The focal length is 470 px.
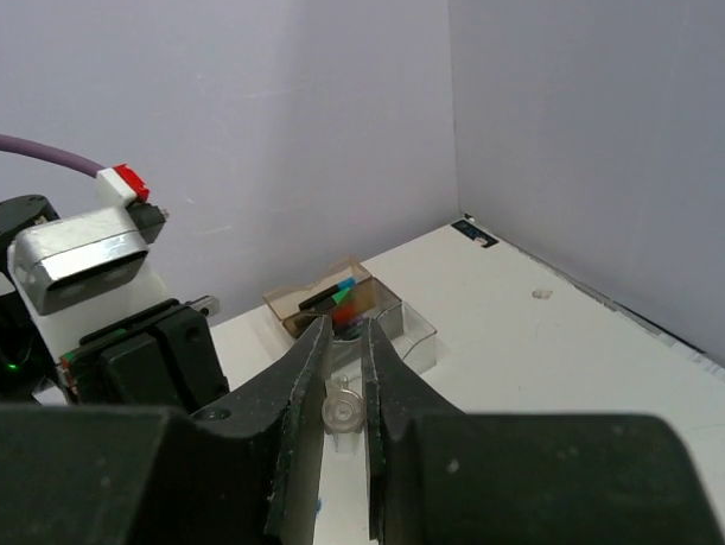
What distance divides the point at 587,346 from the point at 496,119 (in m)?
0.392

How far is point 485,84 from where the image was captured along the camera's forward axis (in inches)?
29.78

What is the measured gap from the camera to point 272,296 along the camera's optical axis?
2.428 ft

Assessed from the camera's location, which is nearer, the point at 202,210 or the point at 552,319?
the point at 552,319

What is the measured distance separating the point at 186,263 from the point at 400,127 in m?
0.433

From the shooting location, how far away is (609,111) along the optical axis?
58.3 cm

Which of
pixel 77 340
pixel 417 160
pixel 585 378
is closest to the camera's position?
pixel 77 340

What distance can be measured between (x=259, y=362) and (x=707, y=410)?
0.582 metres

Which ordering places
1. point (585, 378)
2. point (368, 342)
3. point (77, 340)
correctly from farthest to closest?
point (585, 378)
point (77, 340)
point (368, 342)

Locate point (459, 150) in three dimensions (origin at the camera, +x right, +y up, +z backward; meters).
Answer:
(0.187, 0.234, -0.892)

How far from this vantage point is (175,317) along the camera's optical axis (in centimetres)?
22.2

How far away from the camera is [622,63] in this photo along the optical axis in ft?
1.781

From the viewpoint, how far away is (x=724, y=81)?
18.04 inches

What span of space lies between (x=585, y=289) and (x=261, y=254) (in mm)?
540

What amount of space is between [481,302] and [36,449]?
0.729 metres

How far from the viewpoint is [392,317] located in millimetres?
666

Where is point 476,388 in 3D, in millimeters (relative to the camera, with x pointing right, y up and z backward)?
(148, -151, -599)

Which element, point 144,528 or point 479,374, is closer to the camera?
point 144,528

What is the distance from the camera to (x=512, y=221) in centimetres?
84.3

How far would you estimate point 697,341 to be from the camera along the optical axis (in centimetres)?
60.1

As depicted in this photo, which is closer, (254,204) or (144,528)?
(144,528)

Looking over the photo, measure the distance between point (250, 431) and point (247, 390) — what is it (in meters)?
0.029

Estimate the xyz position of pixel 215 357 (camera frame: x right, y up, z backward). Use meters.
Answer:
(-0.073, -0.042, -0.230)
